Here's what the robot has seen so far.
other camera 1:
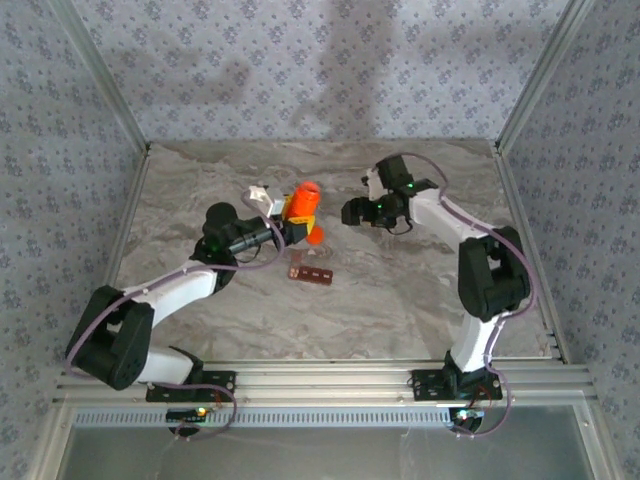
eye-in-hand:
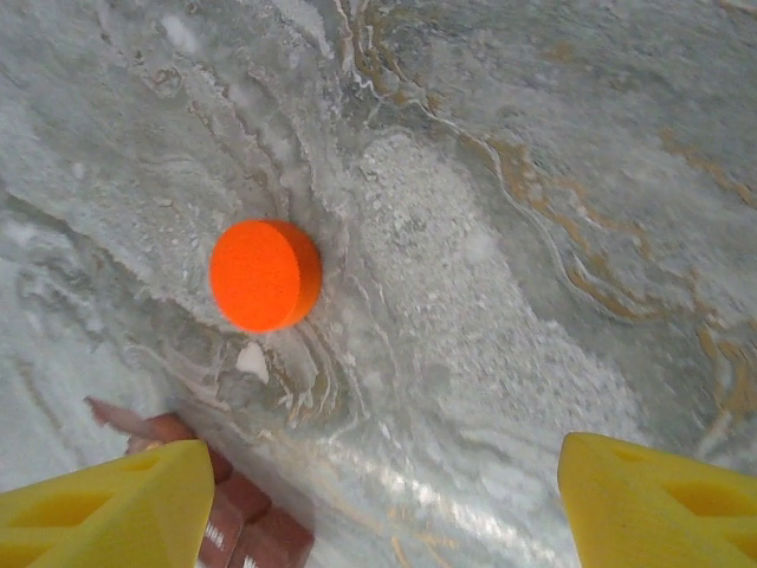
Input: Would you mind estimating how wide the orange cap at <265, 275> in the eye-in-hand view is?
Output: 5.5 centimetres.
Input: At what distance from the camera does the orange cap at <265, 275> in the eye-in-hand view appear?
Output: 20.2 centimetres.
